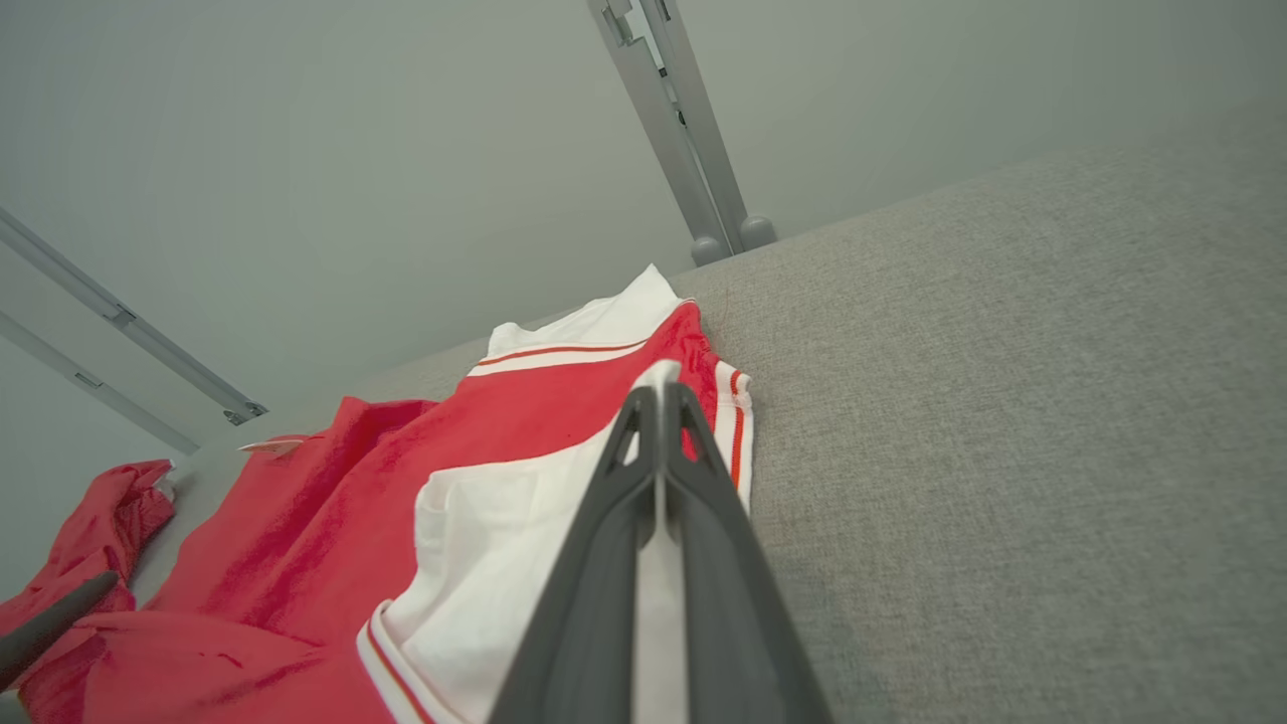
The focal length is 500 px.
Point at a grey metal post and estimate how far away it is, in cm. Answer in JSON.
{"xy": [675, 132], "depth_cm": 55.2}
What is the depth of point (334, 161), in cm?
61.8
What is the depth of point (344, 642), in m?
0.199
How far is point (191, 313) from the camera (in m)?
0.839
